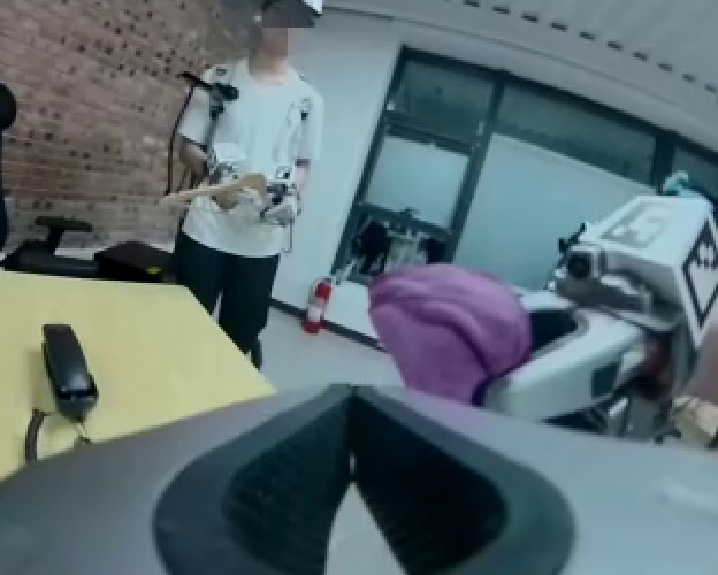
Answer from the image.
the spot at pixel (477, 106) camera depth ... 8 ft
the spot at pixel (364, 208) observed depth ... 9 ft
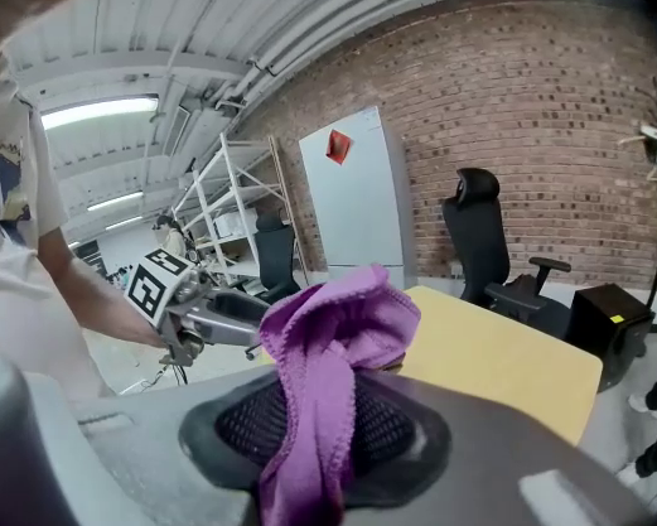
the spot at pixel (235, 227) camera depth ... 7 ft
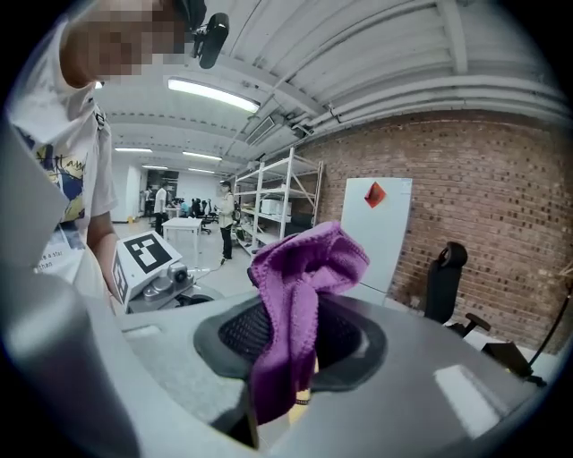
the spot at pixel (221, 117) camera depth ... 7 ft
